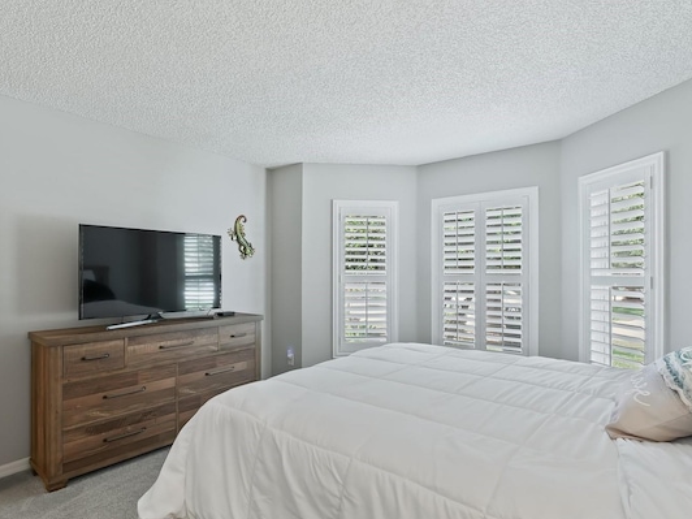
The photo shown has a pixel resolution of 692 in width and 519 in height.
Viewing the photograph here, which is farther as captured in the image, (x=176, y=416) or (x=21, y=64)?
(x=176, y=416)

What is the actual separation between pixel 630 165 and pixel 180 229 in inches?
144

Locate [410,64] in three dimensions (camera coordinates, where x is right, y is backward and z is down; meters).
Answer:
(0.36, -2.32, -1.10)

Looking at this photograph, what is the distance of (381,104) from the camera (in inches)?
113

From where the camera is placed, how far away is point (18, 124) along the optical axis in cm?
268

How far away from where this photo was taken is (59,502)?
2244 mm

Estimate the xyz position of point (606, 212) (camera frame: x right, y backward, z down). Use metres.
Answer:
(1.99, -3.19, -0.36)

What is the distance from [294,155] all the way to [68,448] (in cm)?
306

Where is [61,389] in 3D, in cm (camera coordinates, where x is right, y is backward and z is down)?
(-176, -239, 81)

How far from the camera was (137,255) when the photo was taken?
3.00 m

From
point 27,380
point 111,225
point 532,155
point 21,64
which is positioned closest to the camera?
point 21,64

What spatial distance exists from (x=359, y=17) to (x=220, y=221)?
8.79ft

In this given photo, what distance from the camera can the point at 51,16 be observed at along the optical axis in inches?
72.3

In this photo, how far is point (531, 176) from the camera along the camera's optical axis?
391 cm

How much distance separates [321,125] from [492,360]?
7.14 feet

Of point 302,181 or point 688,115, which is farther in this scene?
point 302,181

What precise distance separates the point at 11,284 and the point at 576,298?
171 inches

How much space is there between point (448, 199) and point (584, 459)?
342 cm

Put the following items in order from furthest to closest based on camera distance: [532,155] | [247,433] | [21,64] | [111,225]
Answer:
[532,155]
[111,225]
[21,64]
[247,433]

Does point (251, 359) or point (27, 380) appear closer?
point (27, 380)

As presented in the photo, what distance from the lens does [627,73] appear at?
2497mm

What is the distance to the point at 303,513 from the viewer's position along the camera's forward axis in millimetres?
1276

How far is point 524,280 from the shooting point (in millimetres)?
3923
